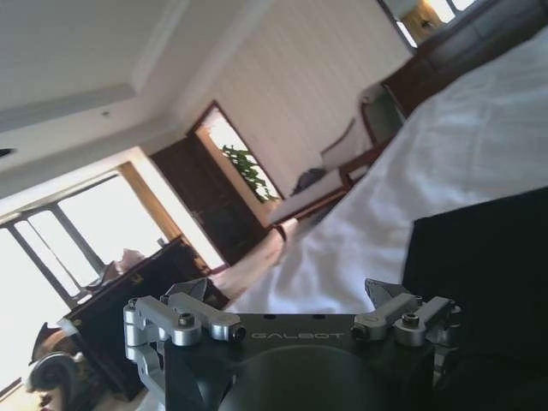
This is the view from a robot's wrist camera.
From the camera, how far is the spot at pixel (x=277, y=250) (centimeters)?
394.8 cm
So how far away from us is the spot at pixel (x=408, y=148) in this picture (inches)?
33.0 in
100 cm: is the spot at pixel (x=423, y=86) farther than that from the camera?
yep
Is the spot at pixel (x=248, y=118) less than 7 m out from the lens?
yep
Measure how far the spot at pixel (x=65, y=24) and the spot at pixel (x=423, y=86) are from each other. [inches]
112.2 in
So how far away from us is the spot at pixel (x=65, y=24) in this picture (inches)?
98.1 in
